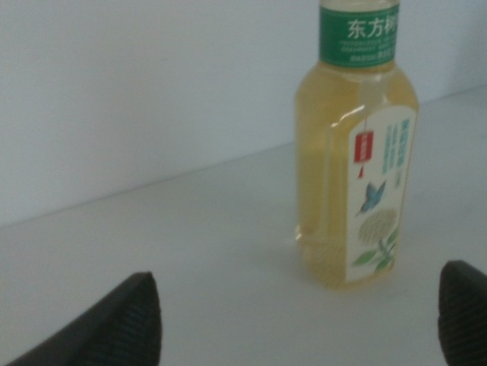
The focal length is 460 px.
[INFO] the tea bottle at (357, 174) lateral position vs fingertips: right: 3.3 cm
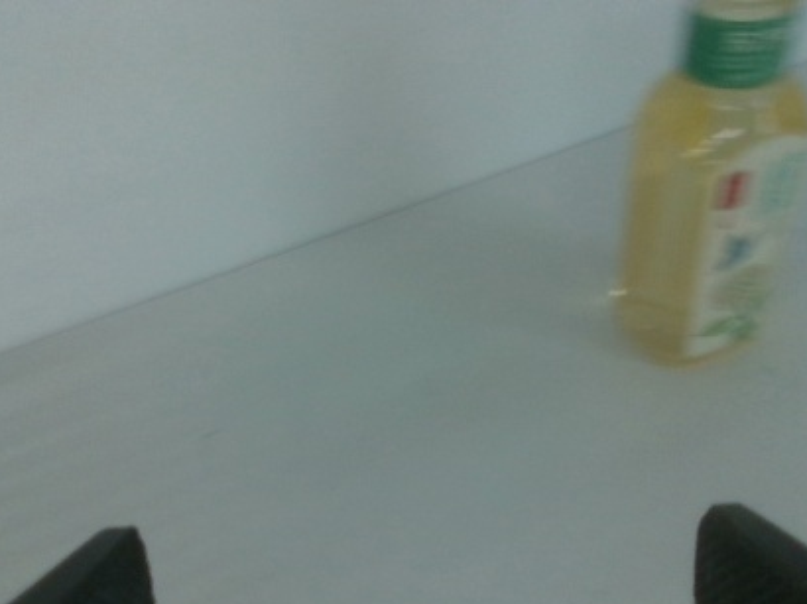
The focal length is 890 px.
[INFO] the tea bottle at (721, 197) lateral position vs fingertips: right: 12.3 cm
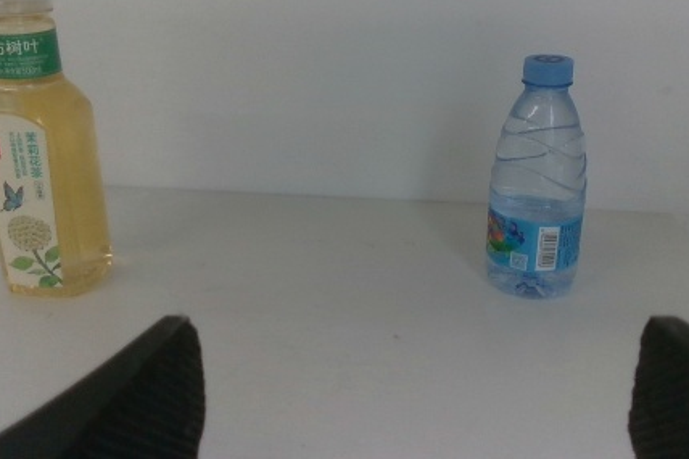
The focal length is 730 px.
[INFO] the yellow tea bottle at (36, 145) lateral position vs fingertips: left: 22.0 cm
